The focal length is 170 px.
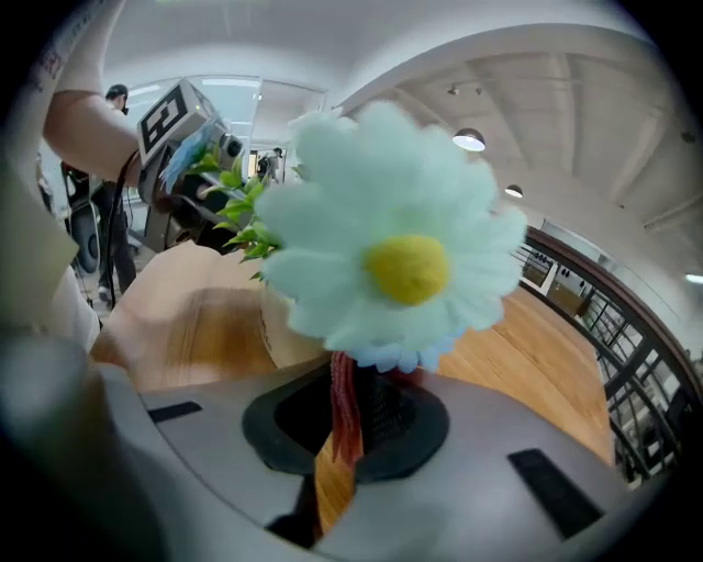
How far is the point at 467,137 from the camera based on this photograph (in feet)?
5.278

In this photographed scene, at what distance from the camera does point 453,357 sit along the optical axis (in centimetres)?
15.4

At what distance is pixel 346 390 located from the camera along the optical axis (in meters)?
0.085

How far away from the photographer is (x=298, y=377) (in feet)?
0.247

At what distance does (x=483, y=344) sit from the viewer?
6.95 inches

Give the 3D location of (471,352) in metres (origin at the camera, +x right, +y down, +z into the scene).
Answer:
(0.140, 0.089, 0.162)

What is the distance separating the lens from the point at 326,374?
8.3 cm

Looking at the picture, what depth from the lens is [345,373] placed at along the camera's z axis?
0.279ft

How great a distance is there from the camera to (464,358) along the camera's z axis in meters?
0.154

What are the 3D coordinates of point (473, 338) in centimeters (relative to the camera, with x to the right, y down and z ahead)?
(16.0, 8.1, 18.4)

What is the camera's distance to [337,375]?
8.5cm

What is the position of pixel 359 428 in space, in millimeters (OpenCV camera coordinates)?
(5, 99, 87)
